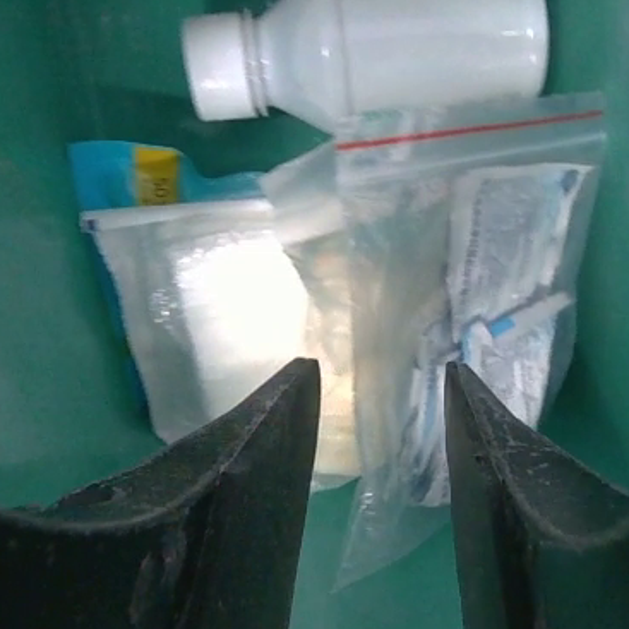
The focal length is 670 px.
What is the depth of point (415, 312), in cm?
16.9
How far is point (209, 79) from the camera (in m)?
0.18
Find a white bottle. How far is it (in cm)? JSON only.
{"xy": [437, 35], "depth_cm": 18.2}
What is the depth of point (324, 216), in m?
0.16
